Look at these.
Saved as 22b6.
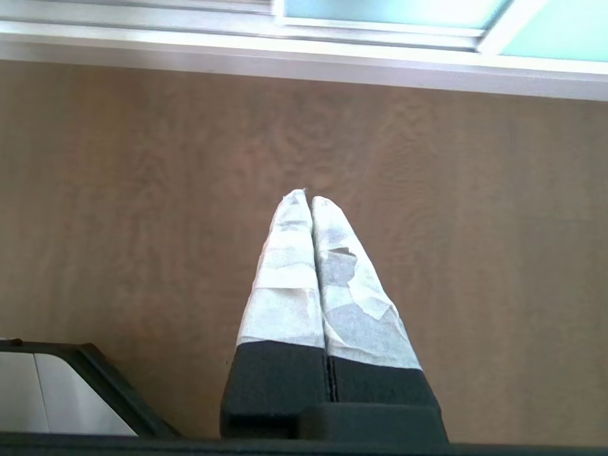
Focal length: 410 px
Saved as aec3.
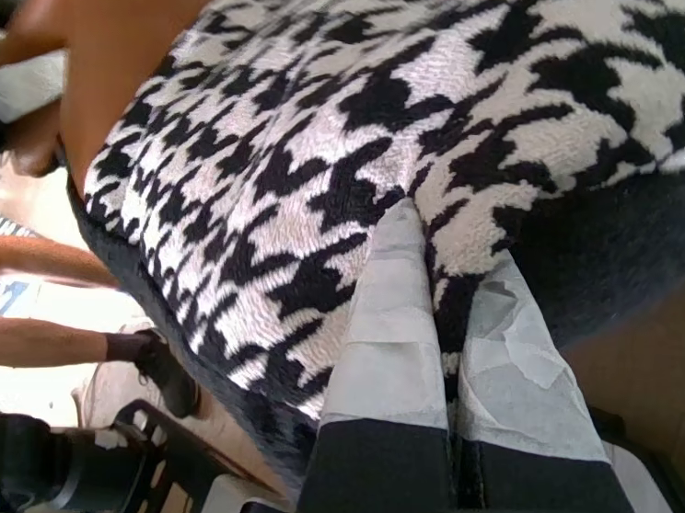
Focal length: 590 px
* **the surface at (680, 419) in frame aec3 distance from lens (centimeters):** 70
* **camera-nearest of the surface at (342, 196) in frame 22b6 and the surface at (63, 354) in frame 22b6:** surface at (63, 354) in frame 22b6
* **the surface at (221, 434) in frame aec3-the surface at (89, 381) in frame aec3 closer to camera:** surface at (221, 434) in frame aec3
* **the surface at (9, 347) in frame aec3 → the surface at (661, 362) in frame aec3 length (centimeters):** 125
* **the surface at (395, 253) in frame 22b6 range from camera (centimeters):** 68
